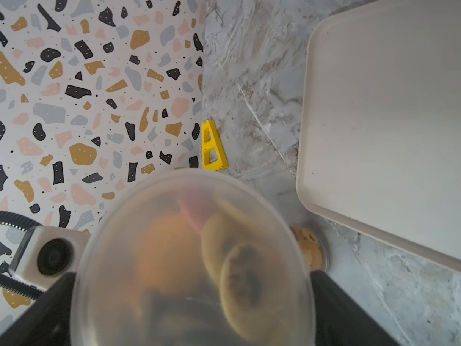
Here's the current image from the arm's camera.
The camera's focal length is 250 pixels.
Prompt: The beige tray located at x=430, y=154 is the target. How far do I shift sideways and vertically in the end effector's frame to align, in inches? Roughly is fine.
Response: right by 10 in / down by 2 in

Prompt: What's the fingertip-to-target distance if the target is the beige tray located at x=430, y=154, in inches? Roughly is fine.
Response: about 12 in

